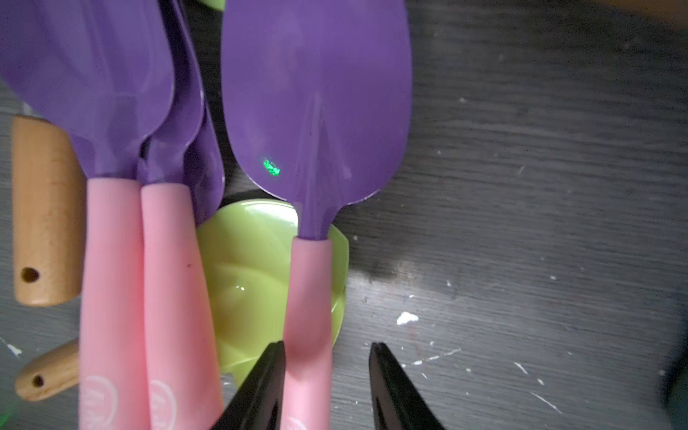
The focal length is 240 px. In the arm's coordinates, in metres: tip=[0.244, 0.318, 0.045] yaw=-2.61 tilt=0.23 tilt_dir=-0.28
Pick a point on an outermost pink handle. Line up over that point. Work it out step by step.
Outermost pink handle: pixel (309, 414)
Where the gripper would land: (333, 354)
Error right in the picture: about -0.006 m
Error up in the picture: about -0.013 m
Picture right, in the arm's axes = (cos(yaw), sin(yaw)) = (cos(-2.61), sin(-2.61)) = (-0.862, -0.507)
Picture up, in the arm's axes = (-sin(yaw), cos(yaw)) = (0.507, -0.862)
Move = error right * picture right + error up * picture up = -0.006 * (-0.862, -0.507) + (-0.013) * (0.507, -0.862) = (-0.001, 0.014) m
Target = tip + move = (0.244, 0.318) + (-0.001, 0.014) = (0.243, 0.332) m
Length of the move = sqrt((-0.001)^2 + 0.014^2) = 0.014 m
Lined up already (within 0.02 m)? 0.014 < 0.02, so yes
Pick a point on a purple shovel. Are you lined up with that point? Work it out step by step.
Purple shovel: pixel (87, 58)
Where the gripper would land: (333, 354)
Error right in the picture: about -0.091 m
Error up in the picture: about 0.100 m
Picture right, in the arm's axes = (cos(yaw), sin(yaw)) = (cos(-2.61), sin(-2.61)) = (-0.862, -0.507)
Picture up, in the arm's axes = (-sin(yaw), cos(yaw)) = (0.507, -0.862)
Move = error right * picture right + error up * picture up = -0.091 * (-0.862, -0.507) + 0.100 * (0.507, -0.862) = (0.129, -0.040) m
Target = tip + move = (0.244, 0.318) + (0.129, -0.040) = (0.373, 0.278) m
Length of the move = sqrt(0.129^2 + (-0.040)^2) = 0.135 m
Lined up (within 0.02 m)? 0.135 >= 0.02, so no
